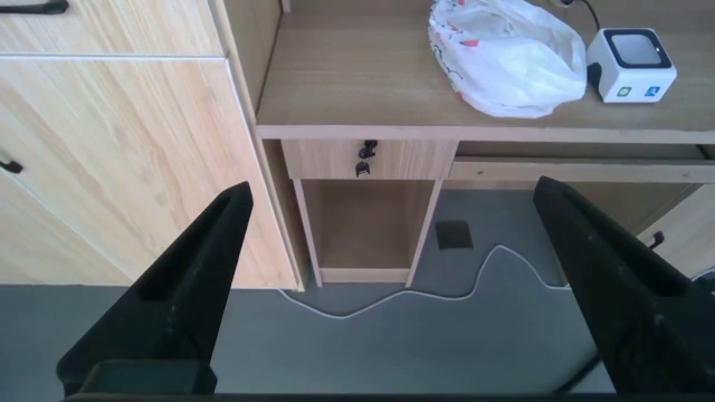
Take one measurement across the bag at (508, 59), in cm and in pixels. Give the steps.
Real size ≈ 24.5 cm
Edge pixels: (436, 59), (585, 59)
Size in pixels = 585 - 436 = 149 px
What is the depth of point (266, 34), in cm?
62.7
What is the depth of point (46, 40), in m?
0.454
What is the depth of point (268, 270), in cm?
94.8
